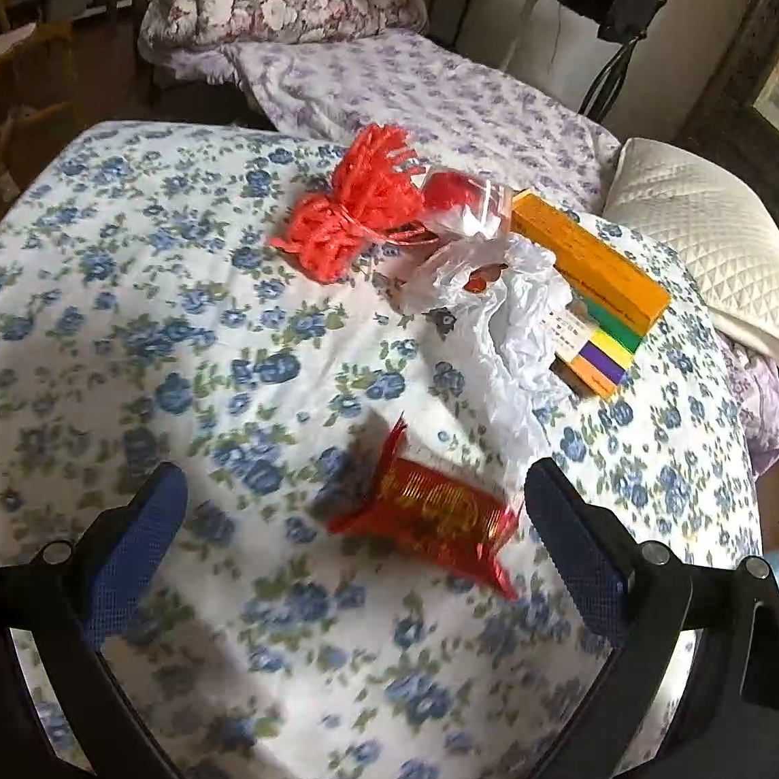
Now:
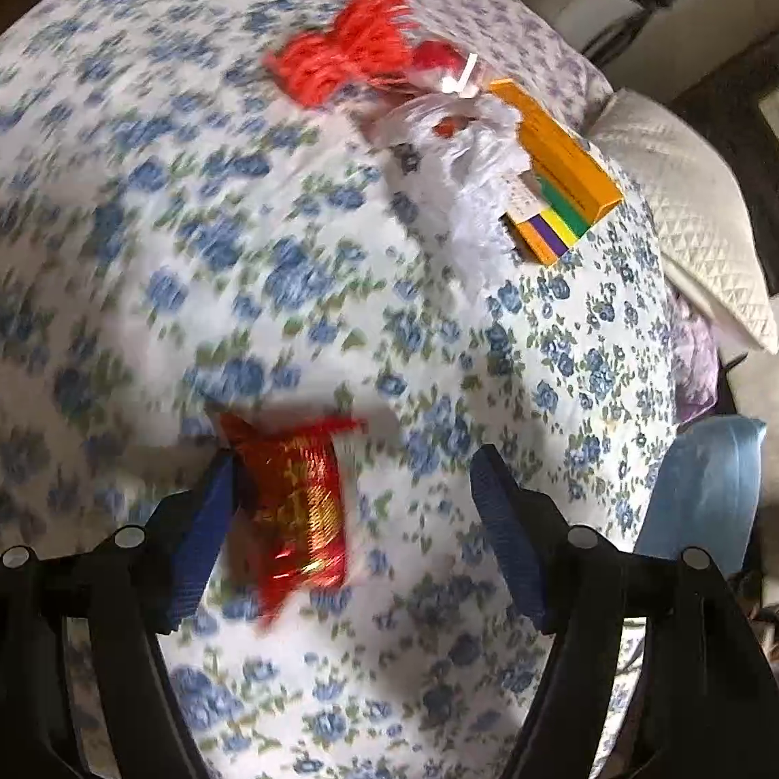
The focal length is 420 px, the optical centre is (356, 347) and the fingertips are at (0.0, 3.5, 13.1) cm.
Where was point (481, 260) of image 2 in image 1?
[537, 424]
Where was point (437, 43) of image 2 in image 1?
[447, 175]
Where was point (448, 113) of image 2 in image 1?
[476, 266]
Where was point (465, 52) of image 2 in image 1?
[478, 179]
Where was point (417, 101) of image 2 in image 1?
[441, 254]
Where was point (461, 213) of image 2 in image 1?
[509, 375]
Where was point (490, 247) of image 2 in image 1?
[545, 405]
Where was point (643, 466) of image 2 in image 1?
[729, 562]
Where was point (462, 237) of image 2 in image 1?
[514, 403]
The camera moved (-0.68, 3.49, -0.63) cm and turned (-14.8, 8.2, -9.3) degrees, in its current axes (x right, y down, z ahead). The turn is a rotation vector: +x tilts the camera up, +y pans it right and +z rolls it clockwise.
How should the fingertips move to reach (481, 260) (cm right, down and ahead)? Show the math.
Same point in image 1: (537, 424)
Lens distortion: too large to triangulate
Depth ≈ 16.1 cm
Right of the camera ≈ 5.0 cm
Down from the camera ≈ -3.5 cm
Offset = (right, down, depth) - fingertips = (5.0, -3.5, 16.1) - (0.0, 3.5, 13.1) = (5.0, -7.0, 3.0) cm
Between the fingers? no
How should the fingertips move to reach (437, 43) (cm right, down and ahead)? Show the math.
Same point in image 1: (447, 175)
Lens distortion: too large to triangulate
Depth ≈ 17.1 cm
Right of the camera ≈ 4.1 cm
Down from the camera ≈ -15.6 cm
Offset = (right, down, depth) - fingertips = (4.1, -15.6, 17.1) - (0.0, 3.5, 13.1) = (4.1, -19.1, 4.0) cm
Between the fingers? no
